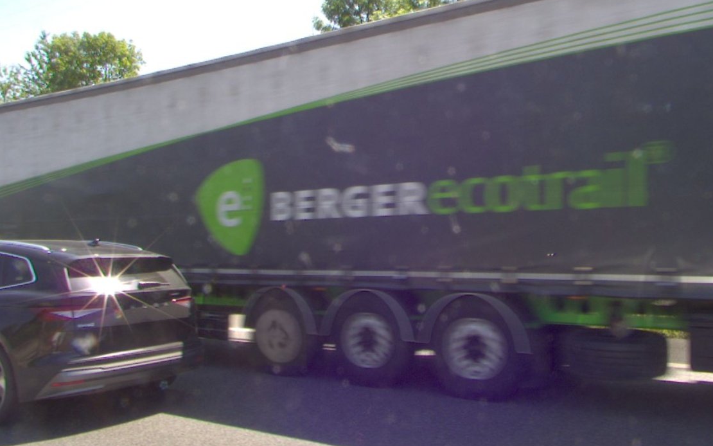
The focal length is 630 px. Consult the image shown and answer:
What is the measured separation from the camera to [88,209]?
9896 millimetres

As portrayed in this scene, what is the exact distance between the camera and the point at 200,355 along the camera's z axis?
626 cm

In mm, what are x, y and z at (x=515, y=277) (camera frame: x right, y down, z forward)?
(1526, 507, 5942)

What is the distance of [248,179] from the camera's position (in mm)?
8021

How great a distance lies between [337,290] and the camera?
754 cm

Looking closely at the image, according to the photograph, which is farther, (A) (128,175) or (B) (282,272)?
(A) (128,175)

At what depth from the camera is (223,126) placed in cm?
831

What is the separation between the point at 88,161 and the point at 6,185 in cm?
240

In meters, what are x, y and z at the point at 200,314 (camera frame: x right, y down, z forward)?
(-1.55, 0.89, 6.43)

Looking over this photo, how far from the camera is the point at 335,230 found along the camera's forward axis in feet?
23.5

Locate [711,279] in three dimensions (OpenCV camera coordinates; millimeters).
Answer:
(2905, 444, 4955)

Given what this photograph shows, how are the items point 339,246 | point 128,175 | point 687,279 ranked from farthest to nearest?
1. point 128,175
2. point 339,246
3. point 687,279

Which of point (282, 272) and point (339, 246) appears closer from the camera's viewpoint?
point (339, 246)

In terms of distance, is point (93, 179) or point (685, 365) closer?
point (685, 365)

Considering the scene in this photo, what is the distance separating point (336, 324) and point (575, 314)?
265 centimetres

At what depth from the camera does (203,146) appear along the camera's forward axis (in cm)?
851

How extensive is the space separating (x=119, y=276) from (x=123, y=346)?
61cm

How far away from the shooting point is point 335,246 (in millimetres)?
7194

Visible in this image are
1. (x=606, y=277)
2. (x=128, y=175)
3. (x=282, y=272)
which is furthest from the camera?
(x=128, y=175)

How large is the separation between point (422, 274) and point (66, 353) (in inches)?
132

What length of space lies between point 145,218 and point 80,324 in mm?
3886

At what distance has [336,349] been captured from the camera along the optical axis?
7.31 m

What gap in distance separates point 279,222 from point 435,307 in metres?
2.24
